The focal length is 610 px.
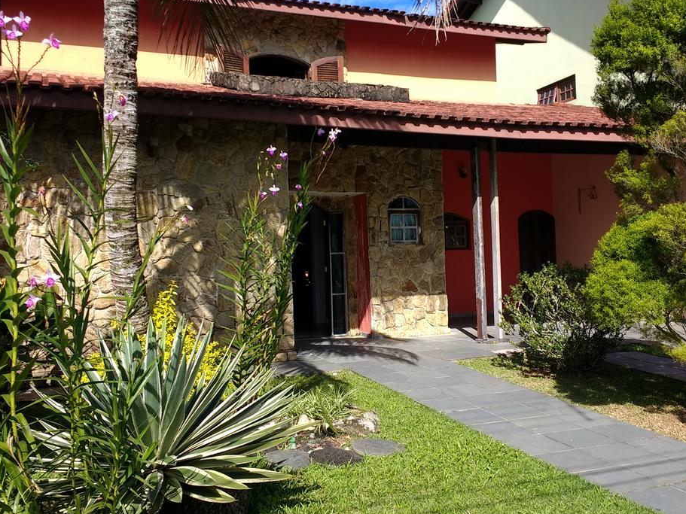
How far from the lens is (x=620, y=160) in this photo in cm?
619

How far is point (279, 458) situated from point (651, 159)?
450 cm

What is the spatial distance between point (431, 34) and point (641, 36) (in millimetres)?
6645

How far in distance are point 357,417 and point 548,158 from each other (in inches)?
407

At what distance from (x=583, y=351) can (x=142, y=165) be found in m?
6.07

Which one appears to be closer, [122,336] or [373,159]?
[122,336]

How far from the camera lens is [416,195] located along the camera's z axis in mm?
11129

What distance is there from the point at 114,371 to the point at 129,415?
0.26 m

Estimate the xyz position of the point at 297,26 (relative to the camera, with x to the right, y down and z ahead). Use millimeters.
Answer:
(-809, -4133, 10938)

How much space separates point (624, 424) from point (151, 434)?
177 inches

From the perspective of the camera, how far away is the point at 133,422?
320 cm

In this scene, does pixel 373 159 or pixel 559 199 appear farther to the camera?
pixel 559 199

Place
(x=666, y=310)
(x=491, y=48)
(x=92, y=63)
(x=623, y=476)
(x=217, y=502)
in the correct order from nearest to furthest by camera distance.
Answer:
(x=217, y=502)
(x=623, y=476)
(x=666, y=310)
(x=92, y=63)
(x=491, y=48)

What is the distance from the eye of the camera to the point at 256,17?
1058cm

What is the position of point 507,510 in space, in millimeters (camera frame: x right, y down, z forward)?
(1050, 1613, 3921)

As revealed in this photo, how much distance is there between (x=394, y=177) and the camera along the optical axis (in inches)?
433

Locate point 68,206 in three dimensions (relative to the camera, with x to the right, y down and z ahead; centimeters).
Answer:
(-343, -63, 769)

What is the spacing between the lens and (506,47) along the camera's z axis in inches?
639

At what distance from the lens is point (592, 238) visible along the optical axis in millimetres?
13176

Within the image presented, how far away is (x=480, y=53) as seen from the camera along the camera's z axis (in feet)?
40.2

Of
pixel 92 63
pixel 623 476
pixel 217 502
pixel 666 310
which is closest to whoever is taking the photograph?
pixel 217 502

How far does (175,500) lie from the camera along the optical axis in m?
3.01
